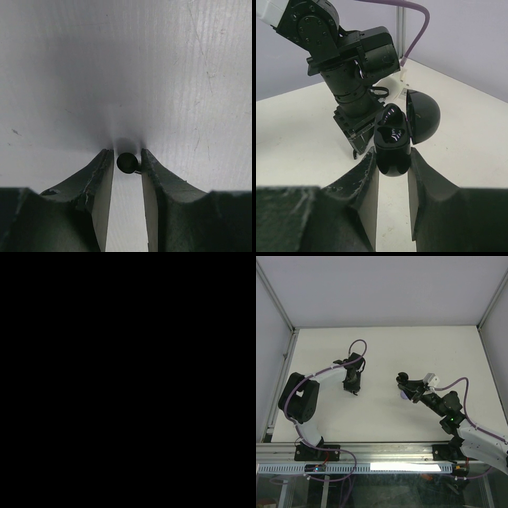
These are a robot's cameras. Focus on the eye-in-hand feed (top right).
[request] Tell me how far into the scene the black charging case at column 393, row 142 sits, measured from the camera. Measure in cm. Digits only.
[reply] 11.1
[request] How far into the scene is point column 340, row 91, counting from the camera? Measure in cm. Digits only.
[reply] 32.4
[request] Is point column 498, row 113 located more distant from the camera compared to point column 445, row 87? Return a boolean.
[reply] False
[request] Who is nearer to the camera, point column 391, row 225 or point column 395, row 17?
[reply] point column 391, row 225
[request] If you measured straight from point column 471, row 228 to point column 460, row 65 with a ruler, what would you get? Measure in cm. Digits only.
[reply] 74.9
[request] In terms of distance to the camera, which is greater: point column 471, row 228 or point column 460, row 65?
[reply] point column 460, row 65
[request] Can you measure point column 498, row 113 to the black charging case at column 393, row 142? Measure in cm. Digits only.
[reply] 53.6
